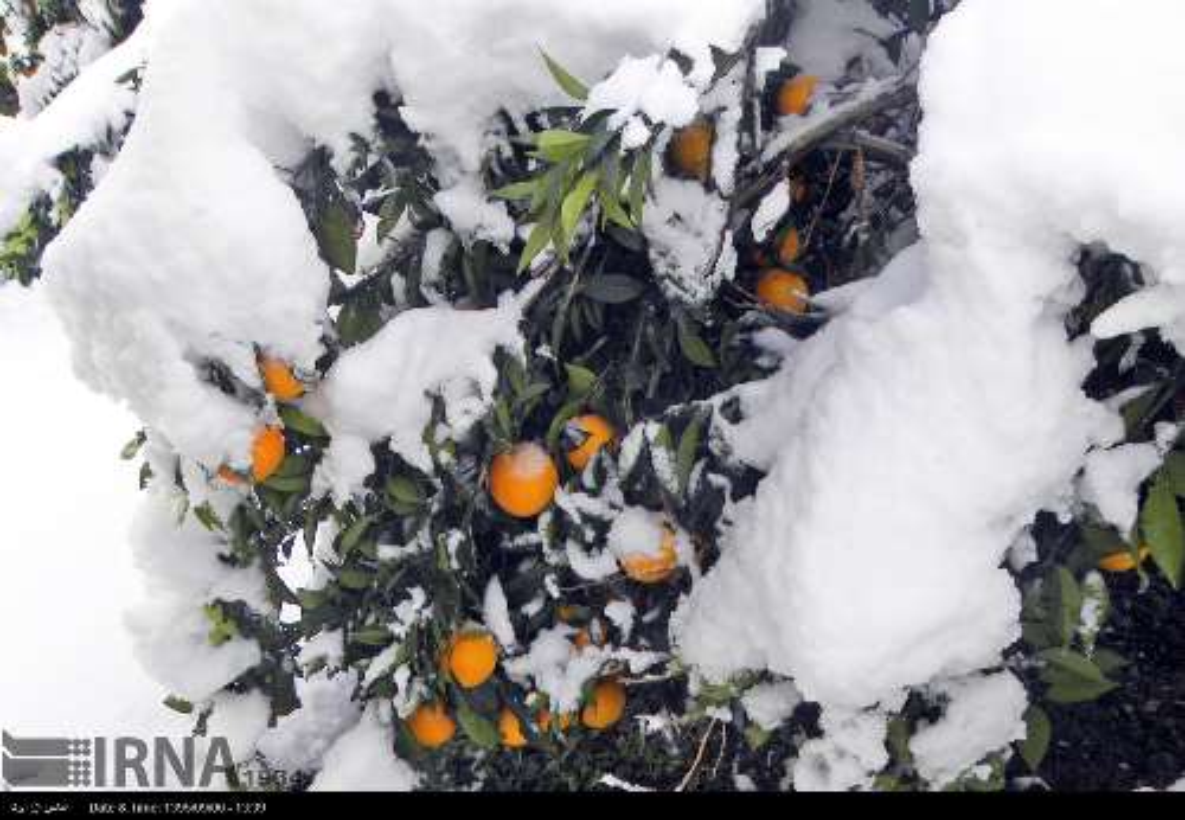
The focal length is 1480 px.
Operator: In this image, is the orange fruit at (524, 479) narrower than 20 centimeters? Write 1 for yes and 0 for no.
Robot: 1
